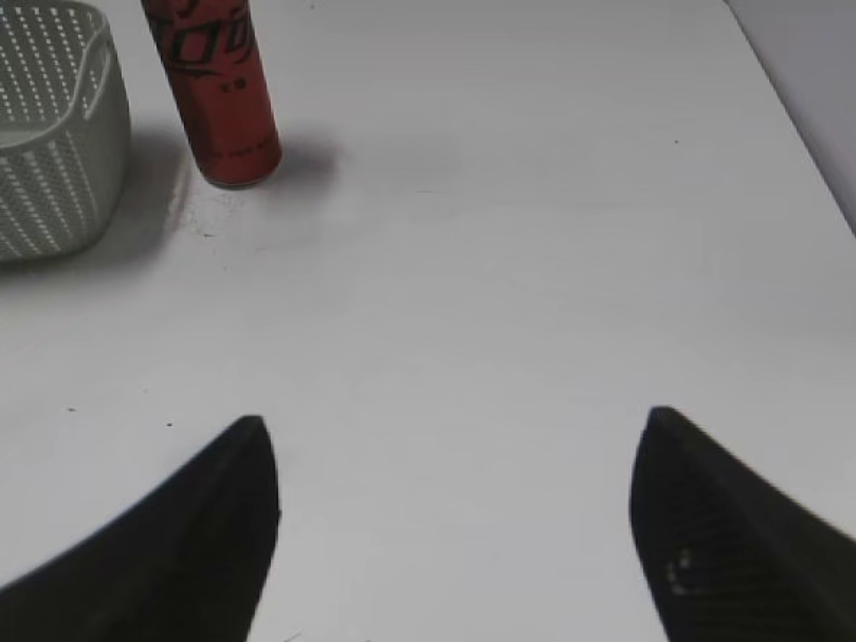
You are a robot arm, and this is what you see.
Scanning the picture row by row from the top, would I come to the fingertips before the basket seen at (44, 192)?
No
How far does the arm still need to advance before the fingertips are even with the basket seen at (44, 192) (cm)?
31.1 cm
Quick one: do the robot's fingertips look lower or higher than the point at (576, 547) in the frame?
Higher
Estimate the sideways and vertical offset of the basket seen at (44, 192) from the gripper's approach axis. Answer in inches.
Left by 9.1 in, then down by 1.1 in
